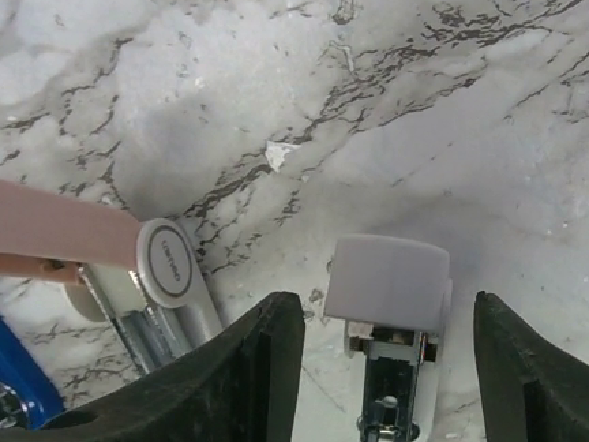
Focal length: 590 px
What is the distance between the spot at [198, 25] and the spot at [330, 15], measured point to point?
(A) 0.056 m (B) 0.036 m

B

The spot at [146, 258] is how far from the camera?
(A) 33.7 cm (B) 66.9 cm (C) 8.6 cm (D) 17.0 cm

D

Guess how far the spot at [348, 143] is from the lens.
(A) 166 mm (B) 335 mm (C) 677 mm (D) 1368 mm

A

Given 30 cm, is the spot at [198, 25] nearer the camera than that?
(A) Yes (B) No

A

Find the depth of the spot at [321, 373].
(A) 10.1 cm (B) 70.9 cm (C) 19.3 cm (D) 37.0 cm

C

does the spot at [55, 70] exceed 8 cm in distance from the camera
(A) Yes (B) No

A

